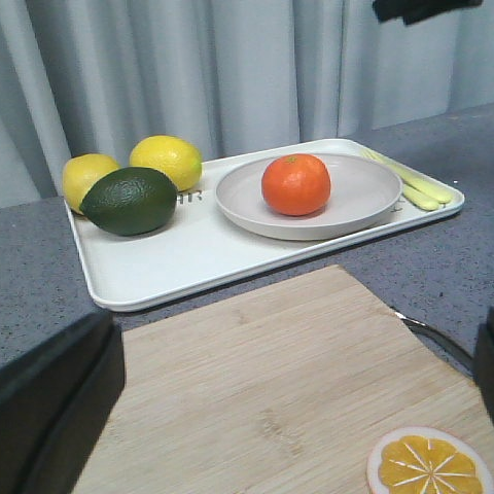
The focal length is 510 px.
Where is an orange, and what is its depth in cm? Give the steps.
Location: (295, 184)
Endpoints: (261, 184), (330, 184)
Size in the image = 330 - 261 = 69 px
Real size ≈ 6.8 cm
Depth = focal length · real size / size in the image = 510 · 6.8 / 69 = 50.3 cm
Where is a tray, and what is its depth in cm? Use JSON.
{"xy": [200, 252], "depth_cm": 45.4}
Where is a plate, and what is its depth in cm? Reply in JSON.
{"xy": [366, 189], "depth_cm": 57.3}
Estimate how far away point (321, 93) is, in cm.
68.6
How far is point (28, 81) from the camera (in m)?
0.532
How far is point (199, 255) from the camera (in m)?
0.449
